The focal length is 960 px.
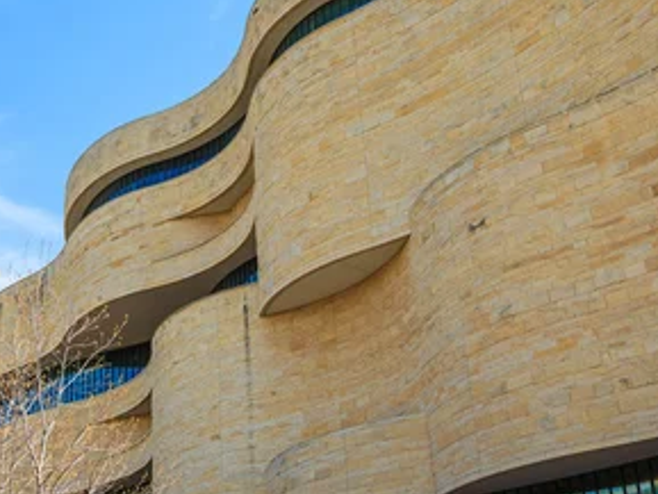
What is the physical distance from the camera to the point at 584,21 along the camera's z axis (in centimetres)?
2217

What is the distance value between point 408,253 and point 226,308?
8013 mm

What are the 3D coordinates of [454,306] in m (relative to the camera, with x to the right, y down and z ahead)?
(2.68, 1.28, 20.81)

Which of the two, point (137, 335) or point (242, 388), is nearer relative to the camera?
point (242, 388)

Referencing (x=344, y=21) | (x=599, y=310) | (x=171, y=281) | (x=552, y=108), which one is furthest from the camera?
(x=171, y=281)

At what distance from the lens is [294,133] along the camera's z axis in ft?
91.5

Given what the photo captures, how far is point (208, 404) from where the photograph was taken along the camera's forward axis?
29414mm

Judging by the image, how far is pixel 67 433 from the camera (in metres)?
33.6

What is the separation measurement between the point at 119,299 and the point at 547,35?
19980mm

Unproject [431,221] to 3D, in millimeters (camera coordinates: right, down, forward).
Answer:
(2348, -572, 22375)

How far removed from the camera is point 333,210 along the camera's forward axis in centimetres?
2594

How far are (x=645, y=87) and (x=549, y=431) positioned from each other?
6772 mm

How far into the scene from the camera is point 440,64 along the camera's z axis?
83.1ft

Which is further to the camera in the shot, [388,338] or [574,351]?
[388,338]

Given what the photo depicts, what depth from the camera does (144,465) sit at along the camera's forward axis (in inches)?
1354

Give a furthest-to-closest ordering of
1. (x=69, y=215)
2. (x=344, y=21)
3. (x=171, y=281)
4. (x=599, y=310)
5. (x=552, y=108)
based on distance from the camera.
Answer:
(x=69, y=215), (x=171, y=281), (x=344, y=21), (x=552, y=108), (x=599, y=310)

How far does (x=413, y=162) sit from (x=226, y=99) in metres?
12.1

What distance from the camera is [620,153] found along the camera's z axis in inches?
739

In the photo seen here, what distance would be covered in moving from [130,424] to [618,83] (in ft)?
76.2

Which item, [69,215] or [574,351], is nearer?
[574,351]

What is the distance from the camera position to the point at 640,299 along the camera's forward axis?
17682 mm

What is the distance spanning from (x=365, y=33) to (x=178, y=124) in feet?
40.7

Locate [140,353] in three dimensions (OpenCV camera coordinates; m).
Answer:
(-7.97, 4.50, 40.00)
